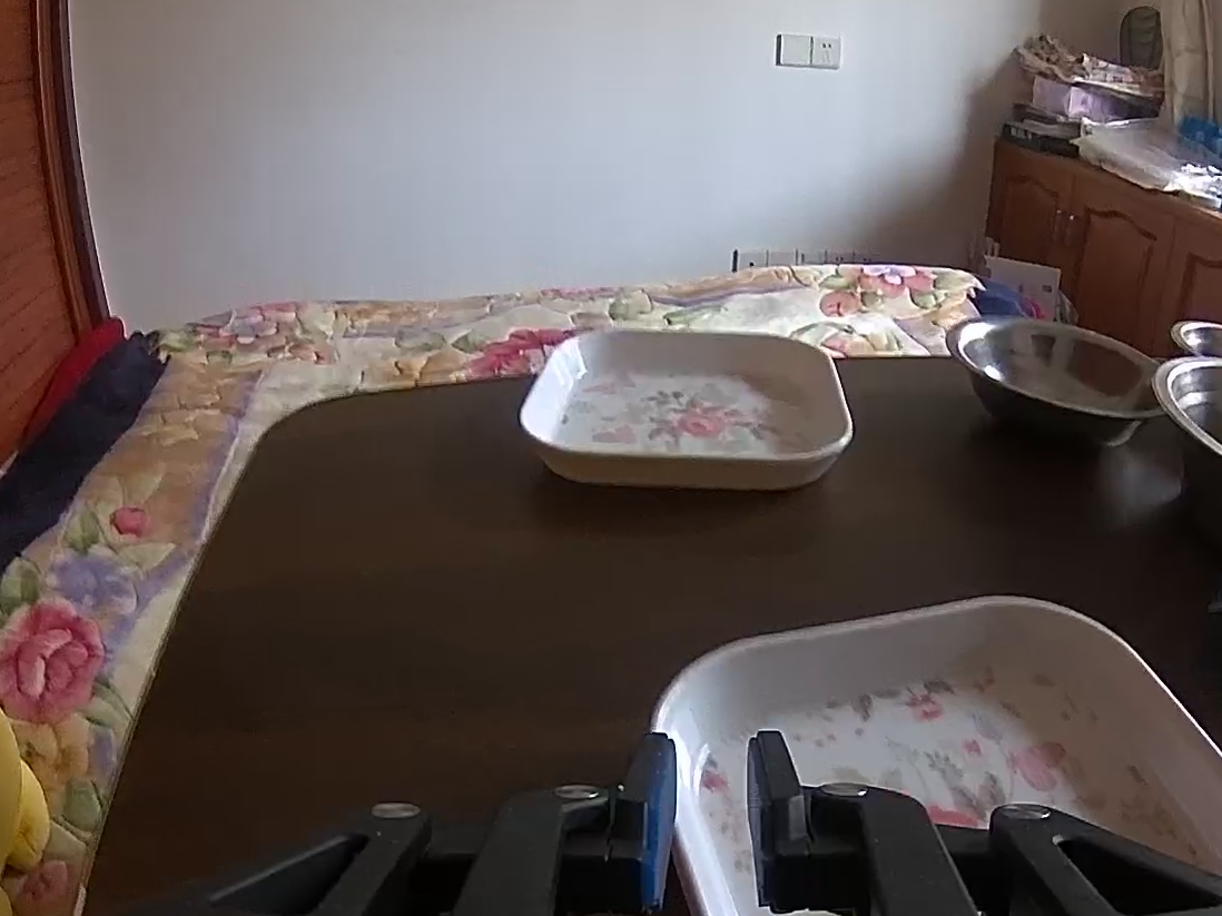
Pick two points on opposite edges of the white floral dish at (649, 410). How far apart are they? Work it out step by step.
Real size ≈ 15.2 cm
Opposite edges: (524, 404), (849, 414)
Apparent size = sqrt((849 - 524)^2 + (414 - 404)^2) = 325 px
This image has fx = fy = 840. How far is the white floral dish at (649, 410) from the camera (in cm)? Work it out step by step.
Depth = focal length * real size / apparent size = 840 * 15.2 / 325 = 39.3 cm
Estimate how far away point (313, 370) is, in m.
1.046
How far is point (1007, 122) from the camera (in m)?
1.997
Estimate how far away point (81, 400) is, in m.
0.796
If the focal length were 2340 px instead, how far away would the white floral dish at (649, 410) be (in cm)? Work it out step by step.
Depth = focal length * real size / apparent size = 2340 * 15.2 / 325 = 109.4 cm
